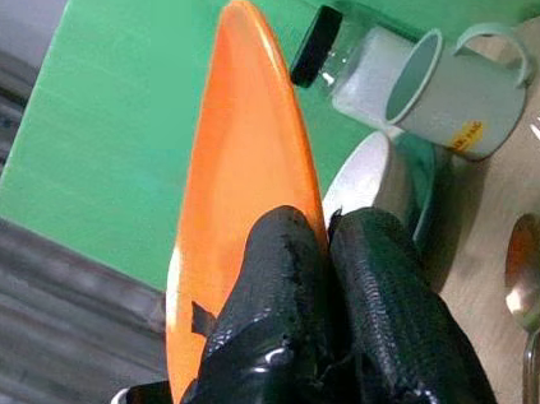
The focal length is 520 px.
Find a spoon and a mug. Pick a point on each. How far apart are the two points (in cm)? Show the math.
Spoon: at (535, 265), depth ~ 26.3 cm
Mug: at (453, 98), depth ~ 37.0 cm
Gap across the image ~ 10.0 cm
Depth gap = 37.0 - 26.3 = 10.7 cm
Total distance = sqrt(gap across the image**2 + depth gap**2) = sqrt(10.0**2 + 10.7**2) = 14.6 cm
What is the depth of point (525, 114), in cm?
35.4
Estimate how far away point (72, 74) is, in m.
0.689
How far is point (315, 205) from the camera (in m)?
0.093
